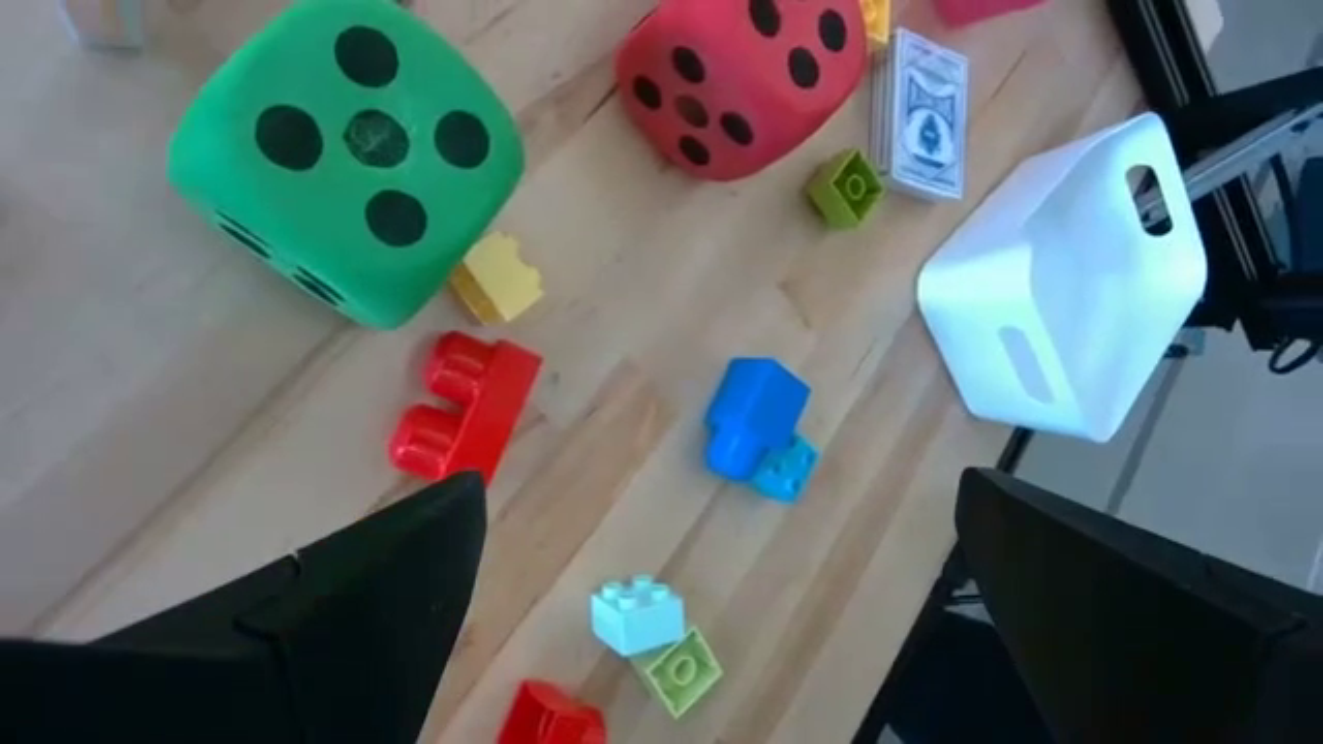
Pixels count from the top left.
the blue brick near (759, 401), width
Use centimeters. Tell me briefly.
Probably around 4.4 cm.
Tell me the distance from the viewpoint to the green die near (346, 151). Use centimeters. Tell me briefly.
Maybe 18.7 cm.
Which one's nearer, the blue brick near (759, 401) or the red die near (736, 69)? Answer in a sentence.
Pretty sure it's the red die.
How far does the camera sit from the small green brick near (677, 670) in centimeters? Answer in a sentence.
The camera is 32.2 cm from the small green brick near (677, 670).
